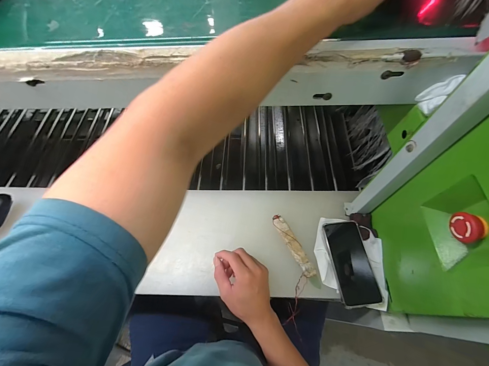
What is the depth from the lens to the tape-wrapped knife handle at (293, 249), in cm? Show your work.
Opposite edges: (275, 214), (312, 276)
True span parallel to the image plane ≈ 15.5 cm
Apparent span = √((312 − 275)² + (276 − 214)²) = 72 px
Focal length ≈ 230 px
Depth = focal length × true span / apparent span = 230 × 15.5 / 72 = 49.5 cm
